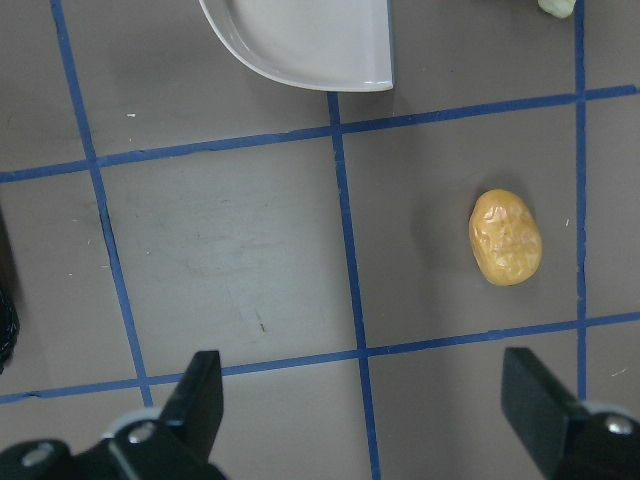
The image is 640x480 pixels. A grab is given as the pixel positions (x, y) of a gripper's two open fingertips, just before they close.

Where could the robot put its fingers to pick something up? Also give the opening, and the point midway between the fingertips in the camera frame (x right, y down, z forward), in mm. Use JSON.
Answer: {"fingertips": [[363, 73], [363, 104]], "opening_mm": 27, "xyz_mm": [34, -140, 439]}

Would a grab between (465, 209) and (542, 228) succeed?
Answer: Yes

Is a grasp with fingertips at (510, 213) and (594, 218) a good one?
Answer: No

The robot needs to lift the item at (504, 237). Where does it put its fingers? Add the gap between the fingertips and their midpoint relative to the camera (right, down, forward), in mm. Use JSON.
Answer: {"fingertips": [[460, 248], [539, 222]], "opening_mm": 79, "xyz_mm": [167, -3, 453]}

